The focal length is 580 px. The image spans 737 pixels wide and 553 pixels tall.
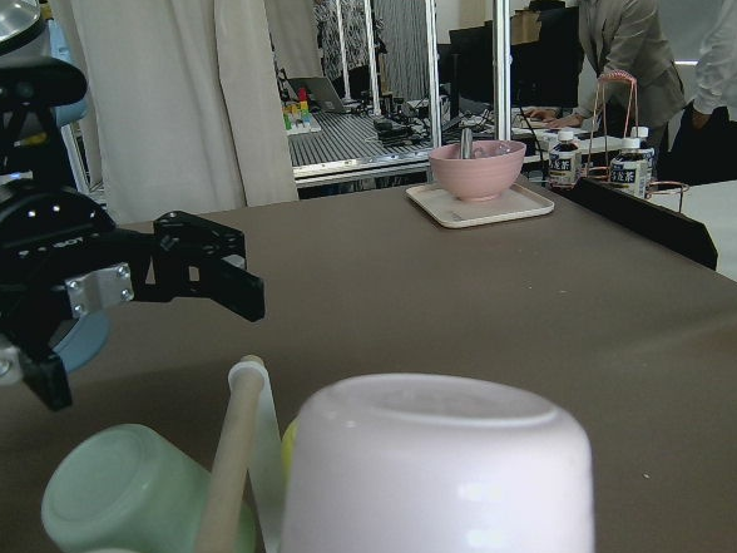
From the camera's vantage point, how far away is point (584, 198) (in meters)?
1.078

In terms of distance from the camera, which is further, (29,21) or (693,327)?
(693,327)

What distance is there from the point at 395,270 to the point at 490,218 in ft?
0.844

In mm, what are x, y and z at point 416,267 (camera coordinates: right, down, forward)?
(73, -13, 878)

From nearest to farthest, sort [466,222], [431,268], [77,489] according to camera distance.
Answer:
[77,489]
[431,268]
[466,222]

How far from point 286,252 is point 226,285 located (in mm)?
686

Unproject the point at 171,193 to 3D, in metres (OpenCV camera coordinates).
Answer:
(-0.640, -0.268, 1.874)

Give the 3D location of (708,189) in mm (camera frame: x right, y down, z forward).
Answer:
(836, -213, 1431)

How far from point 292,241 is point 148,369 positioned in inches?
17.65

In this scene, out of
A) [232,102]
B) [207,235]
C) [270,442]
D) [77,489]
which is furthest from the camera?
[232,102]

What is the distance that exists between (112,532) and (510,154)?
101.2cm

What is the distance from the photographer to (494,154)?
126.0 centimetres

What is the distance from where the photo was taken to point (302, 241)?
1058 mm

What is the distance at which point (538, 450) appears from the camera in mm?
91

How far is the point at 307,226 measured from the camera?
1143mm

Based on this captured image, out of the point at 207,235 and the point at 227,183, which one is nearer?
the point at 207,235

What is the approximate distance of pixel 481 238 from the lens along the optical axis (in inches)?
38.18

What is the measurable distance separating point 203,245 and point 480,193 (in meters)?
0.892

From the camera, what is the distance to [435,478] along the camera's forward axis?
86 millimetres

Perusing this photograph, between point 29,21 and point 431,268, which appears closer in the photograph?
point 29,21

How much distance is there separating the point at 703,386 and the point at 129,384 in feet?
1.904

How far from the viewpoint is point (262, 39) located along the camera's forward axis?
70.29 inches

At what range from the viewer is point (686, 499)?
40.8 centimetres
